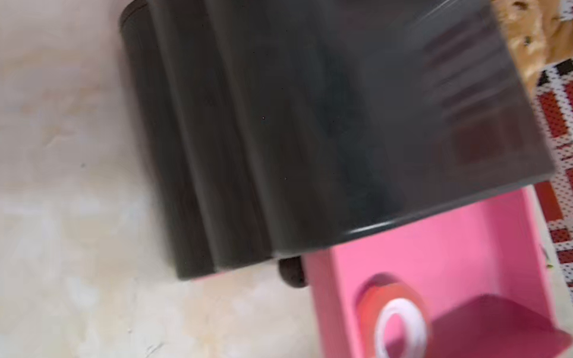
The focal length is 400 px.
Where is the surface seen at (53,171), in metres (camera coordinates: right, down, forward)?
(-0.163, -0.005, 0.253)

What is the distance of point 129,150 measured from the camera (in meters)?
0.293

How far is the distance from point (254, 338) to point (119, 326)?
0.111 m

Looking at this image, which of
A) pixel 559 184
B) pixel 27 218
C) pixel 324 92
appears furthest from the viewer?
pixel 559 184

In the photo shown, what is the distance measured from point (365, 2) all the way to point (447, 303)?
0.171m

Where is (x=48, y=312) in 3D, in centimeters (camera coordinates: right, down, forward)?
(-15.2, 8.1, 22.8)

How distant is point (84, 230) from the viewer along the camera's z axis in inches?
10.08

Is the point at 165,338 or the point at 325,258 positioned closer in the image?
the point at 325,258

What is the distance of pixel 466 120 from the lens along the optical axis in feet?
0.715

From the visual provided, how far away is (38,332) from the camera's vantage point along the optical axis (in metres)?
0.222

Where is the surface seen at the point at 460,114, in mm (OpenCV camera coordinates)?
(80, -28, 216)

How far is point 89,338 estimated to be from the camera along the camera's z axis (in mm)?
240

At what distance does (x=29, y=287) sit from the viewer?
225 mm

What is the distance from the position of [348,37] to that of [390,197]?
2.61 inches

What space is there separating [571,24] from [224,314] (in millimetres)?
560

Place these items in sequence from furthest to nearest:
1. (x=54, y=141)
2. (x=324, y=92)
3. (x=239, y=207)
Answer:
(x=54, y=141)
(x=239, y=207)
(x=324, y=92)

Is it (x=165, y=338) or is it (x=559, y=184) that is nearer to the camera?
(x=165, y=338)

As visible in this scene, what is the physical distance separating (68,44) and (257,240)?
0.706 feet

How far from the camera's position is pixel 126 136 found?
0.970 feet

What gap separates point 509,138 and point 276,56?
0.135m

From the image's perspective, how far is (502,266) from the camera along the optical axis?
11.67 inches

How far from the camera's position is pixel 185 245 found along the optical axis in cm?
26.0
